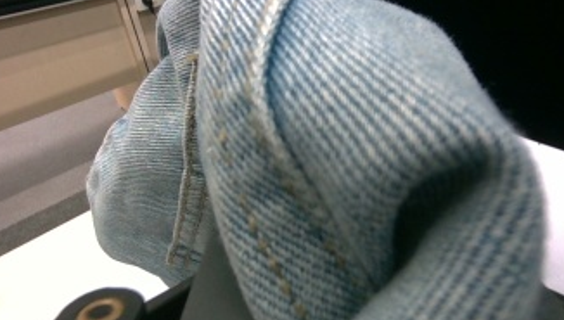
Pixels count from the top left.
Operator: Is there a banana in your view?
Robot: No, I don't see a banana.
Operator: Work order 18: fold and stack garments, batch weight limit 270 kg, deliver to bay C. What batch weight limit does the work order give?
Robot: 270 kg
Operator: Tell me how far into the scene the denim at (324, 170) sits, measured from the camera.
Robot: Approximately 2.4 inches
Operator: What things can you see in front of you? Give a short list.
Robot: Blue denim fabric, a white surface, dark gripper parts
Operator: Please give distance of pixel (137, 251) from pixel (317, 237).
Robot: Approximately 3.2 inches
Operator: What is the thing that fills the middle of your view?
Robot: It is a crumpled piece of light blue denim with stitched seams.
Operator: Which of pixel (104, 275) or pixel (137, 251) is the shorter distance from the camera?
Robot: Pixel (137, 251)
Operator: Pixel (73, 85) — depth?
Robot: Approximately 61.8 inches
